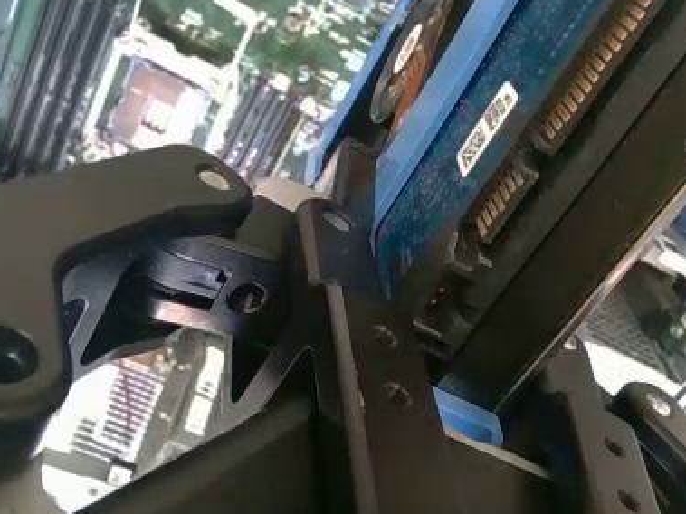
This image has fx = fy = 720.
**Question:** Identify the one closer to the camera: the spot at pixel (263, 53) or the spot at pixel (641, 49).
**Answer:** The spot at pixel (641, 49)

**Question:** What's the distance from my viewpoint to the spot at pixel (676, 341) (metres)? Roughly is fine.
**Answer:** About 0.37 meters

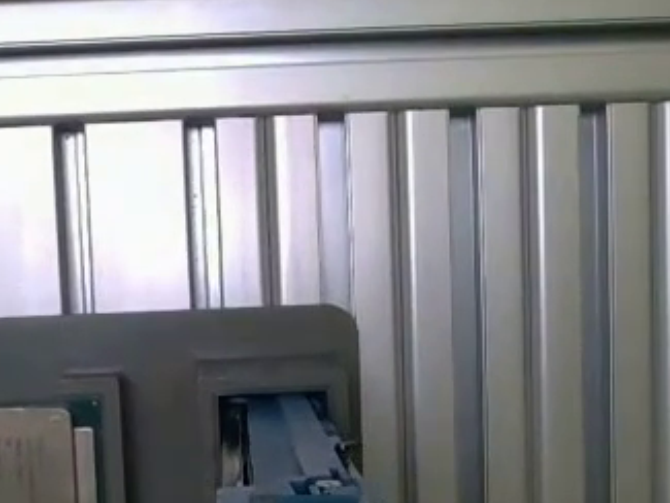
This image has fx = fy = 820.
**Question:** What's the distance from my viewpoint to the spot at pixel (229, 328) (metres)? Roughly is fine.
**Answer:** About 0.24 meters

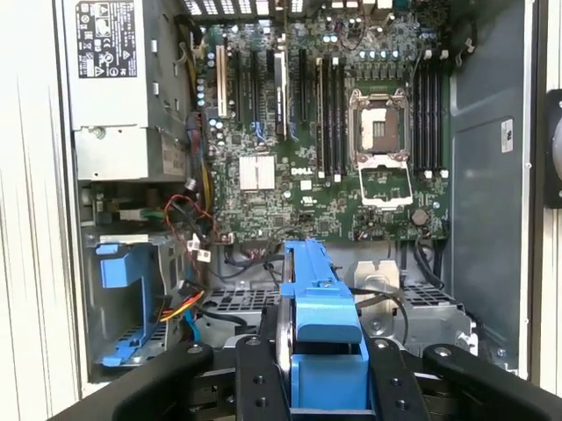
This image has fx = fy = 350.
**Question:** What's the distance from my viewpoint to the spot at pixel (382, 252) (metres)? Roughly is fine.
**Answer:** About 0.47 meters

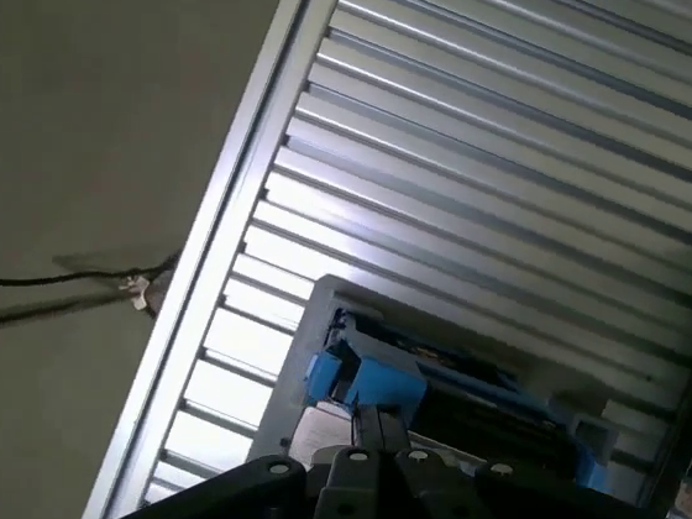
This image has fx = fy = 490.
**Question:** What's the distance from my viewpoint to the spot at pixel (333, 153) (metres)? Roughly is fine.
**Answer:** About 0.34 meters

